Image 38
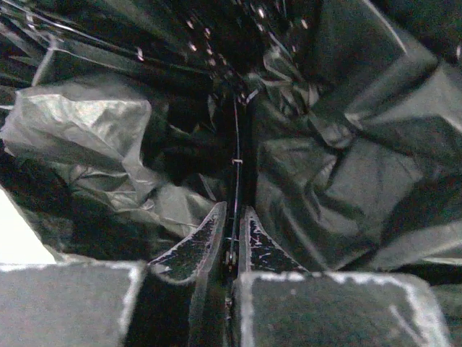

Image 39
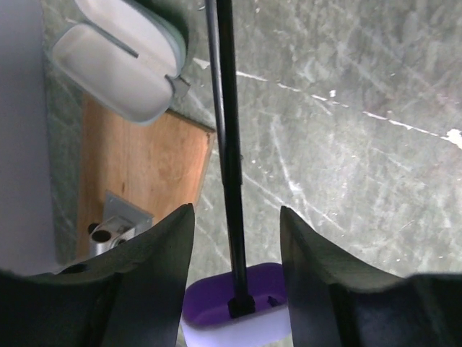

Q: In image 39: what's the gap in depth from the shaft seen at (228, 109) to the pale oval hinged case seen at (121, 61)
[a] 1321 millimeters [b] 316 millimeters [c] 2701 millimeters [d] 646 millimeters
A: [b] 316 millimeters
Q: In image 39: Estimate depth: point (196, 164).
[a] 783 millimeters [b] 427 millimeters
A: [b] 427 millimeters
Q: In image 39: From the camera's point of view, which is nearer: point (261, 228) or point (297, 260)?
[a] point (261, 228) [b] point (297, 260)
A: [b] point (297, 260)
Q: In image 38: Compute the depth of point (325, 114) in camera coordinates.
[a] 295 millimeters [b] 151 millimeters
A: [b] 151 millimeters
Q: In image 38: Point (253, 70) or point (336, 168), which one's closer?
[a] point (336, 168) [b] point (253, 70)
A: [a] point (336, 168)
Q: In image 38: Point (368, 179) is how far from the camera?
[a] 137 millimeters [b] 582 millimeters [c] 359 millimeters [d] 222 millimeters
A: [a] 137 millimeters
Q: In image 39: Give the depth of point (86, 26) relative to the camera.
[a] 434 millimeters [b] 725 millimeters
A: [a] 434 millimeters
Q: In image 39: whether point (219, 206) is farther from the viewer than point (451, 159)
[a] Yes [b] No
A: [a] Yes
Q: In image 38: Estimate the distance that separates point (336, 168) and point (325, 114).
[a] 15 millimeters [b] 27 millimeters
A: [b] 27 millimeters
